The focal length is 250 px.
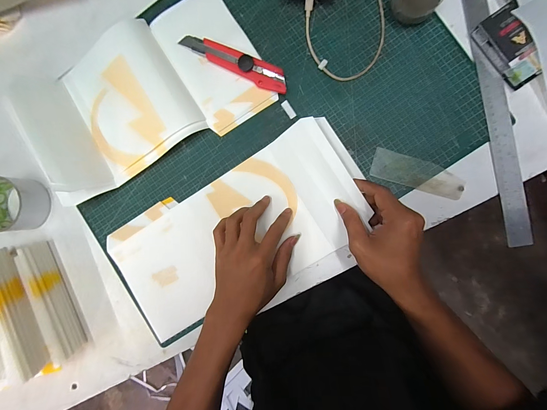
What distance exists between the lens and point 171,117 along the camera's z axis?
1.191 feet

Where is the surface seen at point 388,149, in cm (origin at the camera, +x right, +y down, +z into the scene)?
(16.1, -7.8, 35.6)

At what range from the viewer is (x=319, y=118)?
14.25 inches

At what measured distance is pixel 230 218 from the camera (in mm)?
327

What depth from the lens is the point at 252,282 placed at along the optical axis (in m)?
0.307

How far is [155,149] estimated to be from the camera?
367 millimetres

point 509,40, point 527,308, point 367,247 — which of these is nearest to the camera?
point 367,247

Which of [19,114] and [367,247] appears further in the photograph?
[19,114]

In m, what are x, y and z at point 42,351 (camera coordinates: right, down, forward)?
(-0.321, 0.203, 0.353)

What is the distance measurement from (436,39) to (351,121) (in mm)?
159

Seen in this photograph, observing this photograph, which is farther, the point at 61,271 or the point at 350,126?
the point at 61,271

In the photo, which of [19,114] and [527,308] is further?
[527,308]

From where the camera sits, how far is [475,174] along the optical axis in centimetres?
34.8

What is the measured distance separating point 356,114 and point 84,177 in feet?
1.296

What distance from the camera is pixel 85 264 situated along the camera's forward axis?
1.335 feet

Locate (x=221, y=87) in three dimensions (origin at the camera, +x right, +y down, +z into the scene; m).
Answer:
(-0.076, -0.172, 0.371)

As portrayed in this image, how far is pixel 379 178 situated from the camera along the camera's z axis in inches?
14.02

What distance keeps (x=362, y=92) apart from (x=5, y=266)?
552 millimetres

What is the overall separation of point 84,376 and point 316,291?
15.71 inches

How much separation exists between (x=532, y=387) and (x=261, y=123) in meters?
1.393

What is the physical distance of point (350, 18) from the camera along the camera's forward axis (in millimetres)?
365

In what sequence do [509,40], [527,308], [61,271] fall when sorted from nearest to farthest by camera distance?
[509,40] < [61,271] < [527,308]

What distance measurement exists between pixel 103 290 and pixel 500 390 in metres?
0.543
